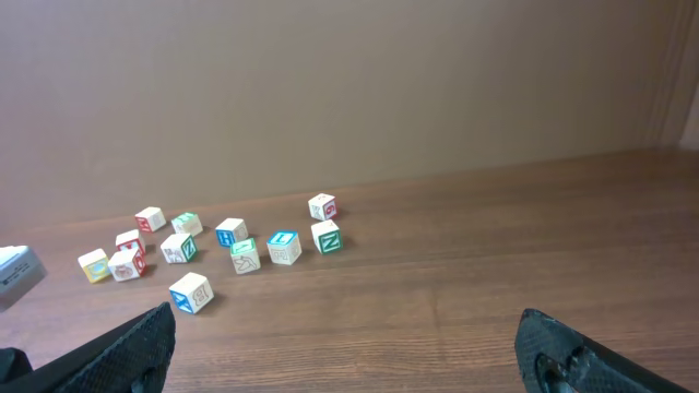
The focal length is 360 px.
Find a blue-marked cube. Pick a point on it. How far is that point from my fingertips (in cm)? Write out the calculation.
Where the fingertips would meet: pixel (345, 325), depth ~ 9.5 cm
Blue-marked cube: pixel (232, 230), depth ~ 49.2 cm
Forward = object depth - fingertip depth = 49.2 - 9.5 = 39.7 cm
Right of the fingertips ~ -15.8 cm
Down from the fingertips ~ 1.5 cm
Distance = sqrt(forward**2 + right**2 + down**2) = sqrt(39.7**2 + (-15.8)**2 + 1.5**2) = 42.8 cm
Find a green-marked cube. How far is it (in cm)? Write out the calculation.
Position in the image: (326, 230)
Edges: (323, 222), (330, 251)
Span in pixels = sqrt((330 - 323)**2 + (251 - 222)**2) = 30 px
Real span ~ 3.8 cm
Depth = focal length * real span / span in pixels = 360 * 3.8 / 30 = 45.6 cm
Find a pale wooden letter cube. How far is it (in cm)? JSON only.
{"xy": [151, 219], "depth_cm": 58.0}
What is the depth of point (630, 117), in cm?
58.2
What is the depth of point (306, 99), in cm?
57.6
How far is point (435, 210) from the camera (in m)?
0.52
